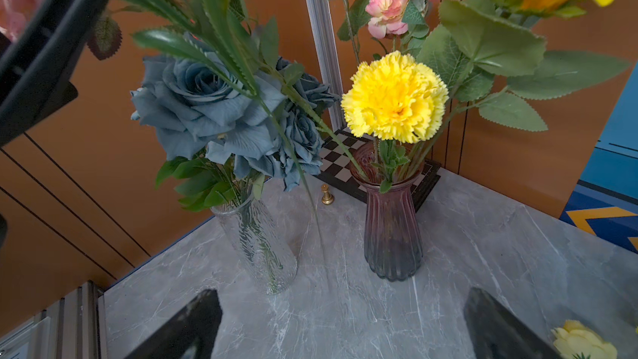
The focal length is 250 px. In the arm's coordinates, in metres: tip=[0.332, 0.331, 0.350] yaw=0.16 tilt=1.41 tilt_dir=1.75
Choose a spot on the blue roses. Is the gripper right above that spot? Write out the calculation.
Blue roses: pixel (207, 101)
Going straight down, the gripper lands: below the picture
Offset right in the picture: about -0.086 m
Offset up in the picture: about 0.111 m
Picture right, in the arm's axes = (cos(yaw), sin(yaw)) = (cos(0.16), sin(0.16)) = (0.987, 0.159)
Picture up, in the arm's axes = (-sin(yaw), cos(yaw)) = (-0.159, 0.987)
Move = offset right * picture right + offset up * picture up = -0.086 * (0.987, 0.159) + 0.111 * (-0.159, 0.987) = (-0.103, 0.096) m
Goal = tip + move = (0.332, 0.331) + (-0.103, 0.096) = (0.229, 0.427) m
Length of the move = sqrt((-0.103)^2 + 0.096^2) = 0.141 m
Lined up (within 0.02 m)? 0.141 >= 0.02, so no
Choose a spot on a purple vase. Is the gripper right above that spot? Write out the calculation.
Purple vase: pixel (393, 235)
Going straight down, the gripper lands: below the picture
Offset right in the picture: about 0.037 m
Offset up in the picture: about 0.193 m
Picture right, in the arm's axes = (cos(yaw), sin(yaw)) = (cos(0.16), sin(0.16)) = (0.987, 0.159)
Picture up, in the arm's axes = (-sin(yaw), cos(yaw)) = (-0.159, 0.987)
Move = offset right * picture right + offset up * picture up = 0.037 * (0.987, 0.159) + 0.193 * (-0.159, 0.987) = (0.006, 0.196) m
Goal = tip + move = (0.332, 0.331) + (0.006, 0.196) = (0.338, 0.527) m
Length of the move = sqrt(0.006^2 + 0.196^2) = 0.196 m
Lined up (within 0.02 m)? 0.196 >= 0.02, so no
